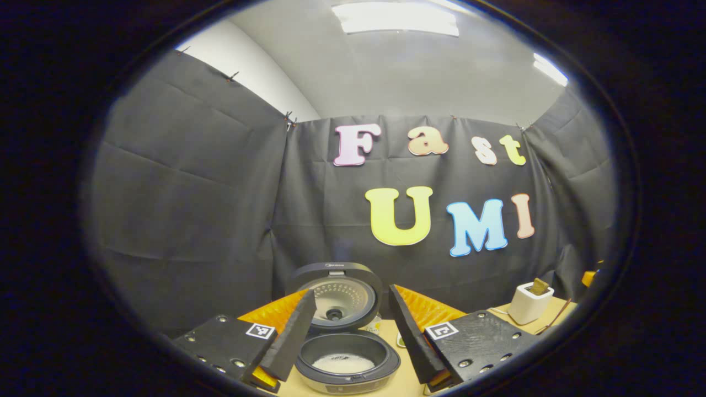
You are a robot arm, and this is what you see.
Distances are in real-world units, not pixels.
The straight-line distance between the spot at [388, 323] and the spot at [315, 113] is 3494 millimetres.
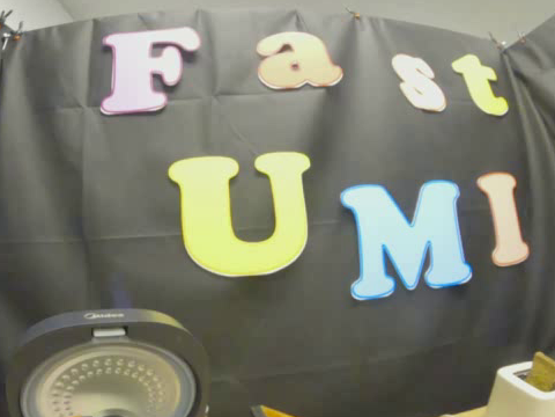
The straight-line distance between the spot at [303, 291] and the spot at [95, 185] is 612 millimetres.
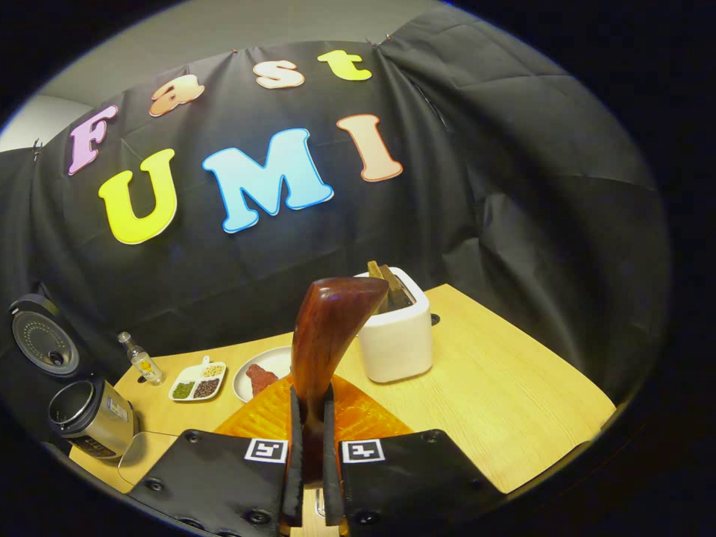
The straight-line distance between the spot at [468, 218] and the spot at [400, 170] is 324 millimetres.
